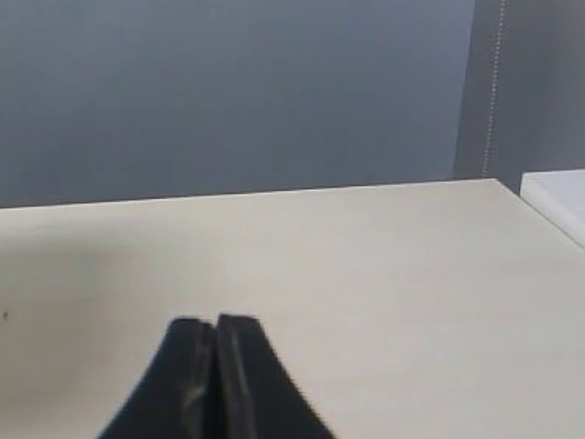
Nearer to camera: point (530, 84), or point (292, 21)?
point (292, 21)
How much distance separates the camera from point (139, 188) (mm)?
985
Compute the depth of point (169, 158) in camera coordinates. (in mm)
975
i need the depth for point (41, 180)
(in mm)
955
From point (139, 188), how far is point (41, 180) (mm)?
123
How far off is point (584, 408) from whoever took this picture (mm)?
465
